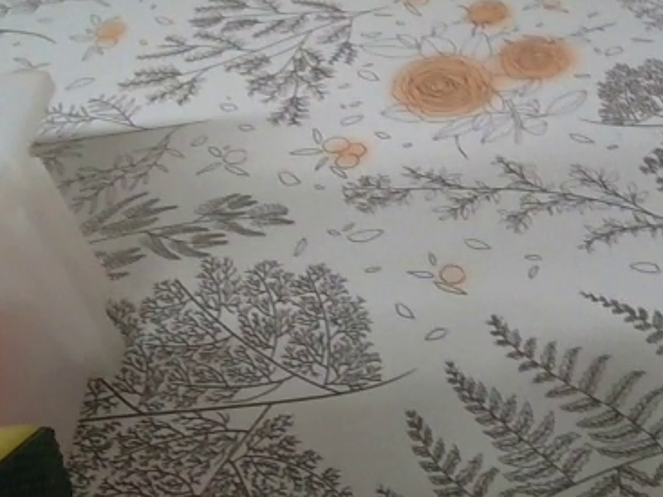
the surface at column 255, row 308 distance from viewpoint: 21.6 cm
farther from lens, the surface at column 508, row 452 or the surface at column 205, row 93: the surface at column 205, row 93
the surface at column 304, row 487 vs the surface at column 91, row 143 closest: the surface at column 304, row 487
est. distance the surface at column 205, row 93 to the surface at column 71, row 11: 10.2 cm
